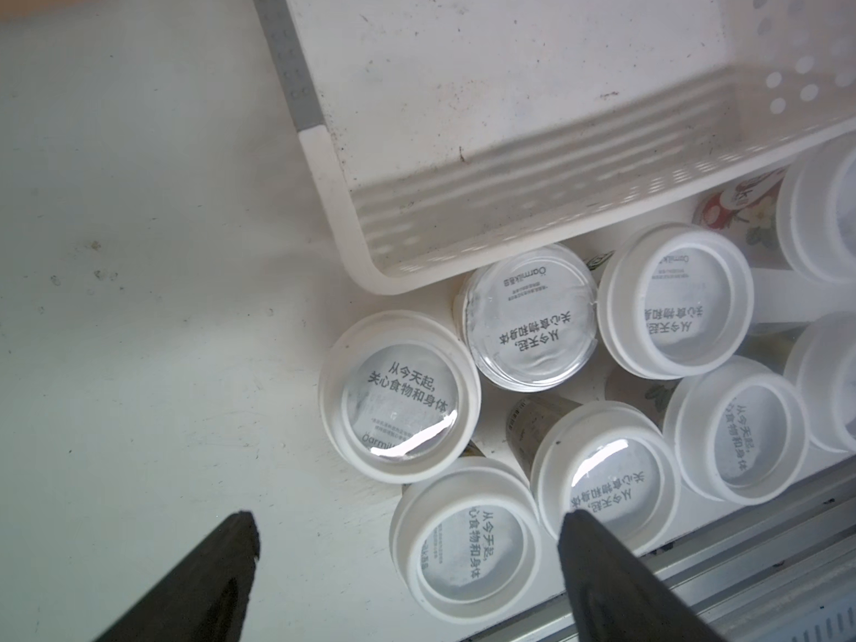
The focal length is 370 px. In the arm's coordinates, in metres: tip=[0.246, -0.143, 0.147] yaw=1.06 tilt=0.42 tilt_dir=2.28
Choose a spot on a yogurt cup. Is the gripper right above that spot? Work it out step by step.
Yogurt cup: pixel (398, 377)
Where the gripper would land: (388, 430)
Gap right in the picture: about 0.004 m
Gap up in the picture: about 0.022 m
Picture right, in the arm's axes = (cos(yaw), sin(yaw)) = (cos(1.06), sin(1.06)) = (0.489, 0.872)
Picture up, in the arm's axes = (-sin(yaw), cos(yaw)) = (-0.872, 0.489)
Move = gap right * picture right + gap up * picture up = 0.004 * (0.489, 0.872) + 0.022 * (-0.872, 0.489) = (-0.017, 0.014) m
Goal = tip + move = (0.246, -0.143) + (-0.017, 0.014) = (0.229, -0.129) m
Distance to move = sqrt((-0.017)^2 + 0.014^2) = 0.022 m
Lined up (within 0.02 m)? 0.022 >= 0.02, so no
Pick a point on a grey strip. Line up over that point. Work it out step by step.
Grey strip: pixel (298, 100)
Where the gripper would land: (388, 430)
Gap right in the picture: about -0.032 m
Gap up in the picture: about 0.121 m
Picture right, in the arm's axes = (cos(yaw), sin(yaw)) = (cos(1.06), sin(1.06)) = (0.489, 0.872)
Picture up, in the arm's axes = (-sin(yaw), cos(yaw)) = (-0.872, 0.489)
Move = gap right * picture right + gap up * picture up = -0.032 * (0.489, 0.872) + 0.121 * (-0.872, 0.489) = (-0.121, 0.031) m
Goal = tip + move = (0.246, -0.143) + (-0.121, 0.031) = (0.125, -0.112) m
Distance to move = sqrt((-0.121)^2 + 0.031^2) = 0.125 m
Lined up before the move (within 0.02 m)? 0.125 >= 0.02, so no
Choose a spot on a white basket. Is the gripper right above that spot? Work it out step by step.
White basket: pixel (504, 121)
Where the gripper would land: (388, 430)
Gap right in the picture: about 0.078 m
Gap up in the picture: about 0.153 m
Picture right, in the arm's axes = (cos(yaw), sin(yaw)) = (cos(1.06), sin(1.06)) = (0.489, 0.872)
Picture up, in the arm's axes = (-sin(yaw), cos(yaw)) = (-0.872, 0.489)
Move = gap right * picture right + gap up * picture up = 0.078 * (0.489, 0.872) + 0.153 * (-0.872, 0.489) = (-0.095, 0.143) m
Goal = tip + move = (0.246, -0.143) + (-0.095, 0.143) = (0.151, 0.000) m
Distance to move = sqrt((-0.095)^2 + 0.143^2) = 0.172 m
Lined up (within 0.02 m)? 0.172 >= 0.02, so no
